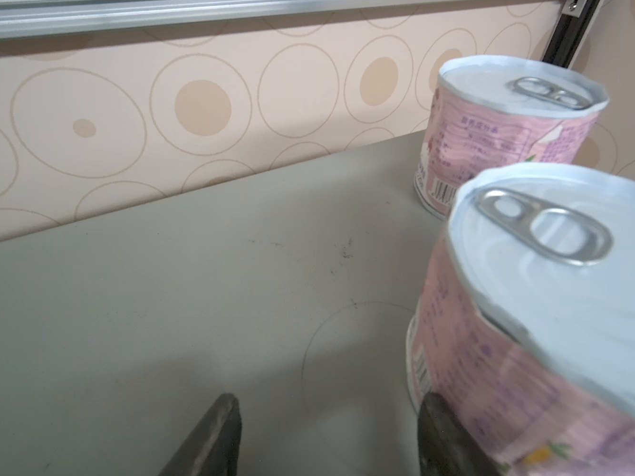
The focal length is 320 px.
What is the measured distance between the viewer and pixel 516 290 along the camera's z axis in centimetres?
6.6

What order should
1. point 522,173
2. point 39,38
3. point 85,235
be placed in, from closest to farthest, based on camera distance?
1. point 522,173
2. point 85,235
3. point 39,38

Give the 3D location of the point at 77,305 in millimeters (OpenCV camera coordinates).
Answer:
(-100, 26, 137)

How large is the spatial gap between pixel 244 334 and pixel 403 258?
8.1cm

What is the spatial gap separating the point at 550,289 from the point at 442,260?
0.073 ft

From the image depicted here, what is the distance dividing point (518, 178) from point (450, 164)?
6.5cm

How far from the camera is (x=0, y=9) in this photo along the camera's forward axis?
0.22 meters

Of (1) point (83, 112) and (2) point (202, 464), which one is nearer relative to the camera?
(2) point (202, 464)

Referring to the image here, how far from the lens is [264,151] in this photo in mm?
407

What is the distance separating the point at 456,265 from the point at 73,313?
0.15m

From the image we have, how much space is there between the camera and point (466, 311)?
66 mm

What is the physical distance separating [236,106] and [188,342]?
0.964 feet

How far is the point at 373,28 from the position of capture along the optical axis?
36.3 cm

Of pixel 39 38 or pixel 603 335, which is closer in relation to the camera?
pixel 603 335

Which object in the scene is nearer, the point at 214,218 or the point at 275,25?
the point at 214,218

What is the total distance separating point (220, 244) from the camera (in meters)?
0.16

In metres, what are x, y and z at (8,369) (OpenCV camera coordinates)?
(-0.110, 0.044, 0.118)

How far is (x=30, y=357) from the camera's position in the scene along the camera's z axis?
121 mm

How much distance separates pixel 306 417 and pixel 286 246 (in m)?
0.07

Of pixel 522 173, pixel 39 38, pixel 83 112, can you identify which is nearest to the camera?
pixel 522 173

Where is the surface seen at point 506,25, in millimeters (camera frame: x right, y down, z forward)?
(267, -281, 435)

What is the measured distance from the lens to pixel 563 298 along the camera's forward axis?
6.4 centimetres

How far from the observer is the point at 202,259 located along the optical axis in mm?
154
